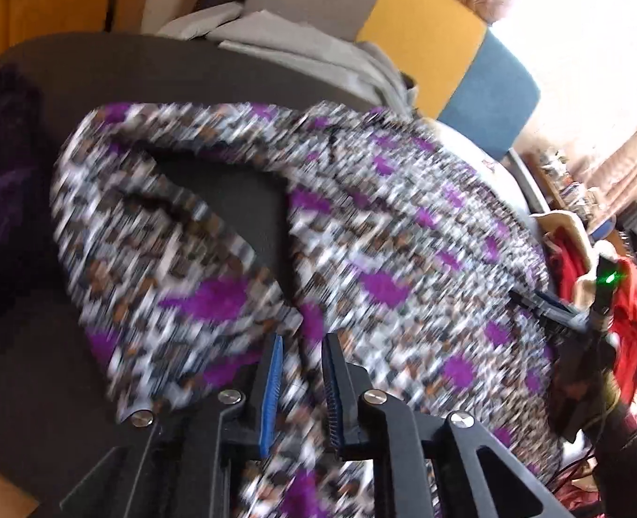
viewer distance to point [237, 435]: 0.061 m.
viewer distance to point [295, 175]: 0.213 m.
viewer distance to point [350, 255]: 0.193 m.
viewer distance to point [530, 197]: 0.847 m.
